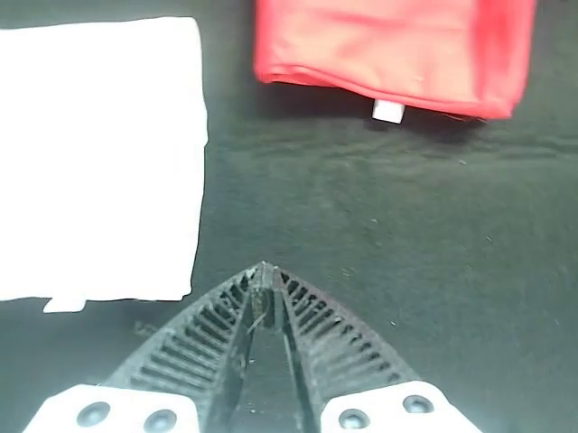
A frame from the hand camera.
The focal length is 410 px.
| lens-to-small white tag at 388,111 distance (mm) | 256 |
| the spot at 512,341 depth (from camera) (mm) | 254 |
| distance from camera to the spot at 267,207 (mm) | 246 |
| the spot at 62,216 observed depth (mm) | 232 |
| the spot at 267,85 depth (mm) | 256 |
